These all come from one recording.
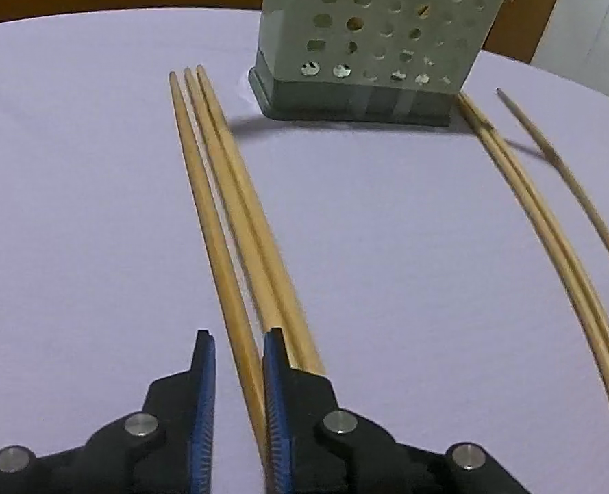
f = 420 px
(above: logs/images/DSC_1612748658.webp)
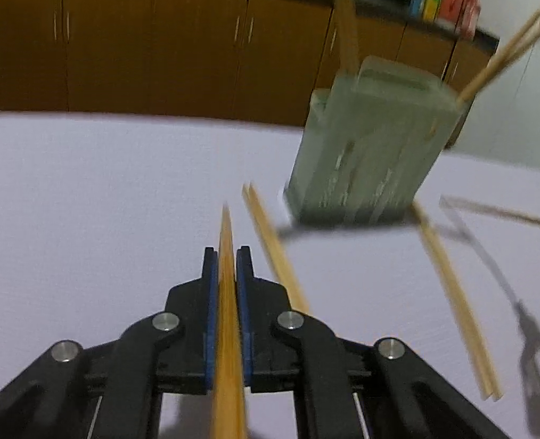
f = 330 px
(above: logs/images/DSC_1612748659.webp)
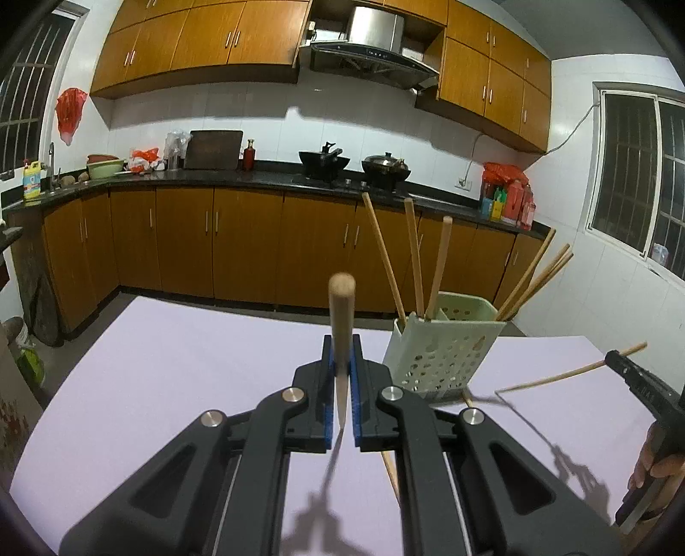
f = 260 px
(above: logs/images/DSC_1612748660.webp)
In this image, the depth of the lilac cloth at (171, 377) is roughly 27.9 centimeters.
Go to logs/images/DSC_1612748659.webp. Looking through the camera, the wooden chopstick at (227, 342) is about 7.8 centimeters away.
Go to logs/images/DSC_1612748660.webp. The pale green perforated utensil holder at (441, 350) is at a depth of 27.8 centimeters.
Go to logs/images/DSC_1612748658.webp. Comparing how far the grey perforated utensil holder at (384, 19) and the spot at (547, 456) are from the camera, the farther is the grey perforated utensil holder at (384, 19).
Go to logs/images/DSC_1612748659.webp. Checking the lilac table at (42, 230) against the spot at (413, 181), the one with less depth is the lilac table at (42, 230).
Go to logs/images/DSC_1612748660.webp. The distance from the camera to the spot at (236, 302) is 153.5 centimeters.
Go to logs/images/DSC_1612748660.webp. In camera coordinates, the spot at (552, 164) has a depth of 148.2 centimeters.
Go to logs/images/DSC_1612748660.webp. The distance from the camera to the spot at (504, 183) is 174.0 centimeters.
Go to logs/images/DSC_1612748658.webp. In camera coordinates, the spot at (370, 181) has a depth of 20.7 centimeters.
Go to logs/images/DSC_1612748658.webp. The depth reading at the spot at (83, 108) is 19.6 centimeters.
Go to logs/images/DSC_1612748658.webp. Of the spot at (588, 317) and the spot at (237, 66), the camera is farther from the spot at (237, 66).
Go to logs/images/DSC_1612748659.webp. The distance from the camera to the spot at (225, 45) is 120.3 centimeters.
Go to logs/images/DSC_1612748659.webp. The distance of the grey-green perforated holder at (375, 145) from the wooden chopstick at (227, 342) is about 21.9 centimeters.
